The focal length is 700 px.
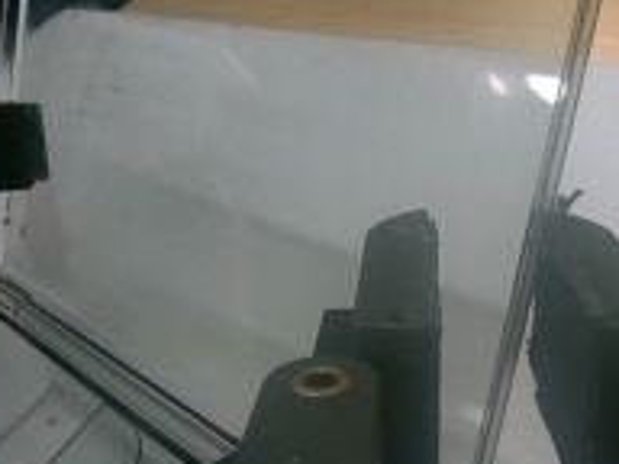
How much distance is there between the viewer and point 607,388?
2.83 inches

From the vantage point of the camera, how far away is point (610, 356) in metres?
0.071

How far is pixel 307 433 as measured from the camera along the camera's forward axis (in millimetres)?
64

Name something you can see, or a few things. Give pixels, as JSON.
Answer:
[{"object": "lid", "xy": [269, 136]}]

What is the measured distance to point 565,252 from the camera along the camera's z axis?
3.46 inches

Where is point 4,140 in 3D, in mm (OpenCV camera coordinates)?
(-76, -23, 197)

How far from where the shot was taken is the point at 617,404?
72 mm

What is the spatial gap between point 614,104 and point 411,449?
0.617 feet

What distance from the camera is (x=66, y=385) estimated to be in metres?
0.249

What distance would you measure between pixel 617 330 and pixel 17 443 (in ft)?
0.712

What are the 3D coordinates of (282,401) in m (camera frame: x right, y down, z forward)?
(-0.002, 0.017, 0.070)

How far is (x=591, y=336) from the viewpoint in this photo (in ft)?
0.236

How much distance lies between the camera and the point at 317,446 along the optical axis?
6.2cm
